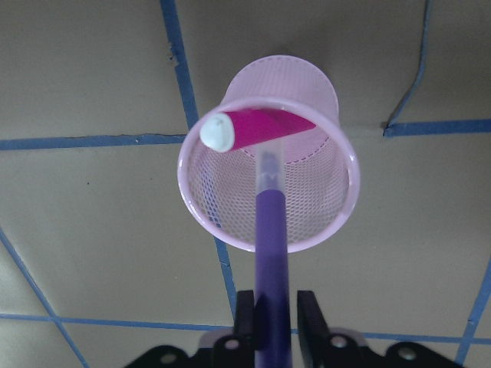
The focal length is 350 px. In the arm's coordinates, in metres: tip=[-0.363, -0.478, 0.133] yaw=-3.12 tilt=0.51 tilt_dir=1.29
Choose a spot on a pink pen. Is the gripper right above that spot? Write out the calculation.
Pink pen: pixel (231, 130)
Where the gripper would land: (285, 215)
Error right in the image: about -0.025 m
Error up in the image: about 0.071 m
Image right, in the arm's axes = (cos(yaw), sin(yaw)) = (cos(-3.12), sin(-3.12)) = (-1.000, -0.022)
Image up, in the arm's axes = (-sin(yaw), cos(yaw)) = (0.022, -1.000)
Move = error right * image right + error up * image up = -0.025 * (-1.000, -0.022) + 0.071 * (0.022, -1.000) = (0.027, -0.070) m
Goal = tip + move = (-0.363, -0.478) + (0.027, -0.070) = (-0.336, -0.548) m
Length of the move = sqrt(0.027^2 + (-0.070)^2) = 0.075 m
Lined up (within 0.02 m)? 0.075 >= 0.02, so no
